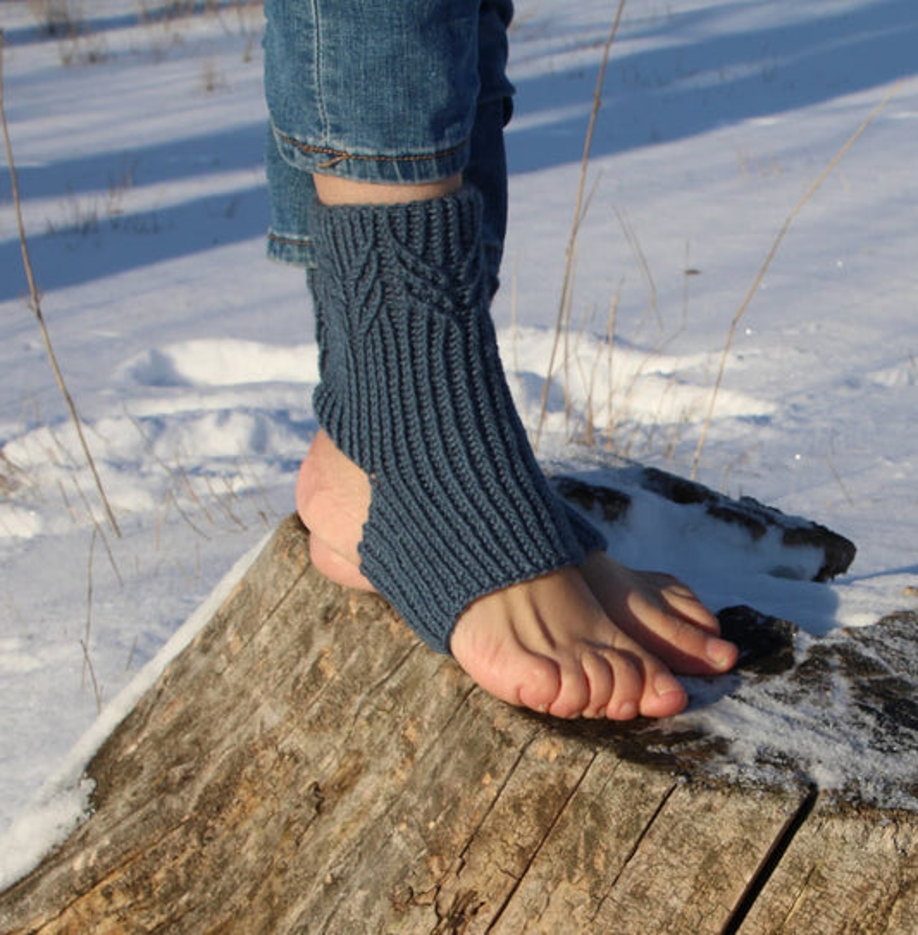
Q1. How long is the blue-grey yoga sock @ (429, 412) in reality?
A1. ~21.7cm

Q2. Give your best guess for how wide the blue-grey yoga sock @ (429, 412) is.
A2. ~8.7cm

